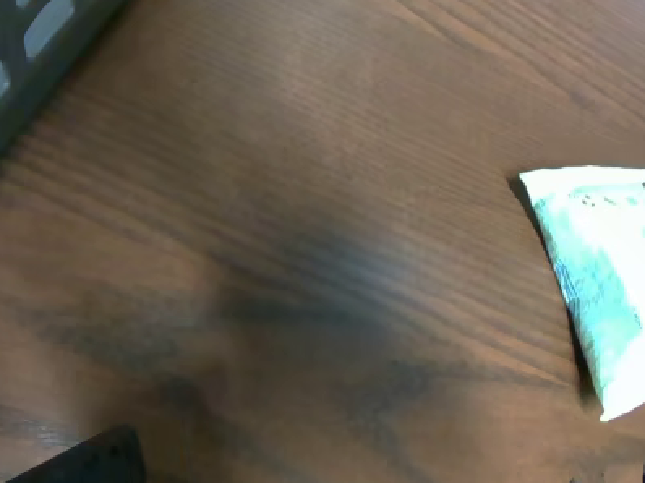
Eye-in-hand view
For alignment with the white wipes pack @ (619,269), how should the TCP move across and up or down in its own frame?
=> right 10.4 centimetres, then down 3.2 centimetres
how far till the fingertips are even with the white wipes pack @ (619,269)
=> about 14.4 centimetres
